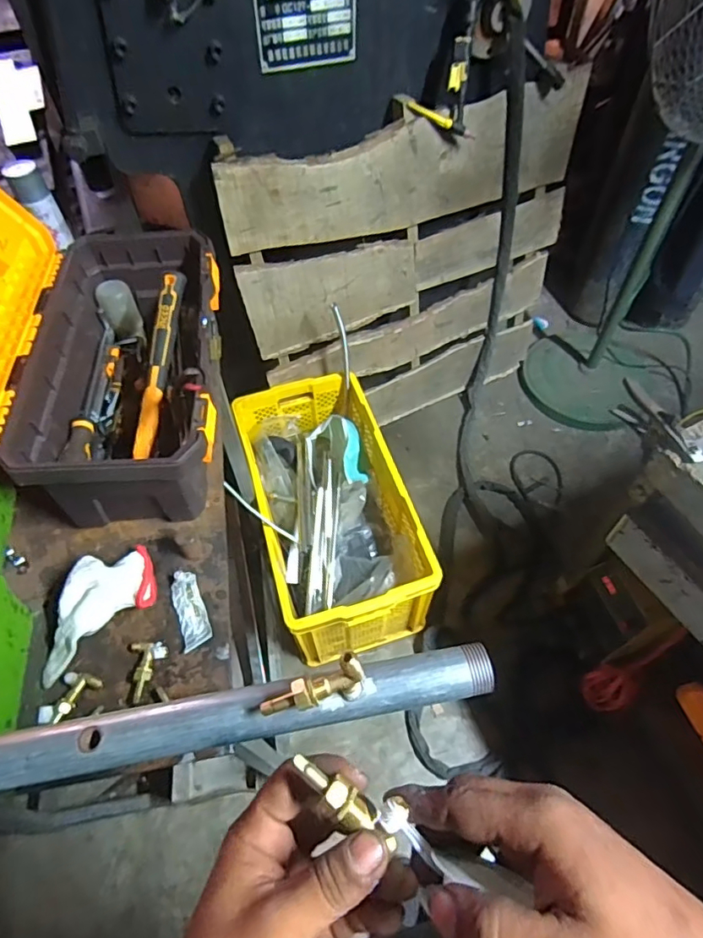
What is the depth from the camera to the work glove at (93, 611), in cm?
60.0
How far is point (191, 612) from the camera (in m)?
0.611
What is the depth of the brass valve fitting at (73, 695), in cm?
56.3
